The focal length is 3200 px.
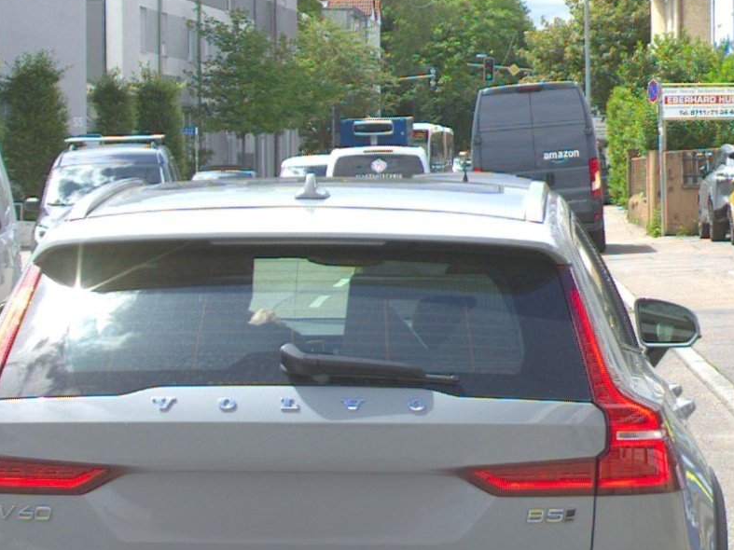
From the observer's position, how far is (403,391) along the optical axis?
7.82 metres

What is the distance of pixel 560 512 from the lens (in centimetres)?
630

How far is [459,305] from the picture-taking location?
7.58 m

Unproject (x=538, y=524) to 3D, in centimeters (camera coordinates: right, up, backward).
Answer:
(34, -48, -624)

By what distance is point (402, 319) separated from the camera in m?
7.98

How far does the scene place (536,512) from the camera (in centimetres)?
629

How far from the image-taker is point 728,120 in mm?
65043

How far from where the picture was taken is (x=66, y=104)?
69444 millimetres

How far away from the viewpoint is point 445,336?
320 inches

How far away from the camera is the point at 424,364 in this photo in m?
7.98
